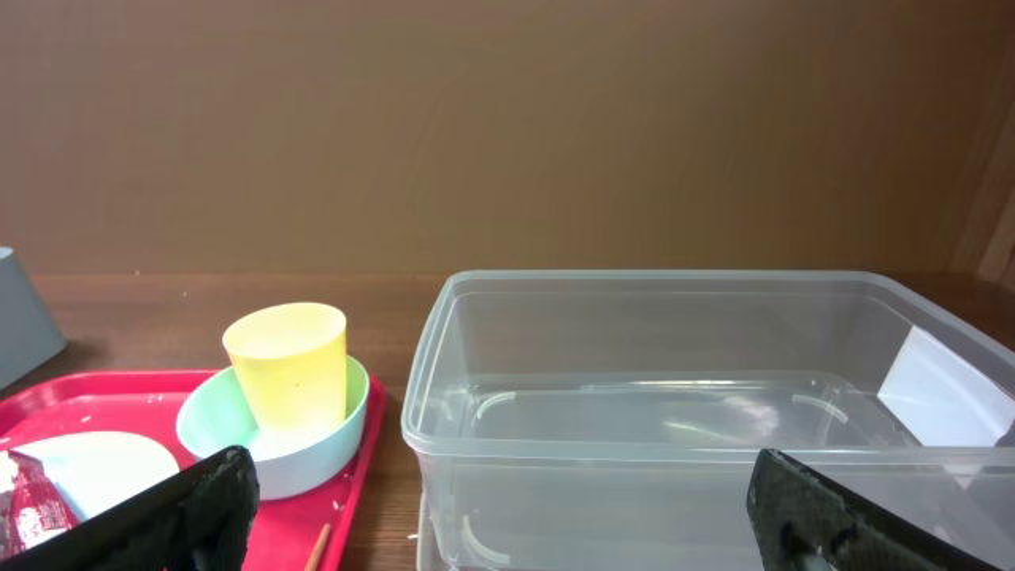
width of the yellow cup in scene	7cm
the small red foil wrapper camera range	28cm
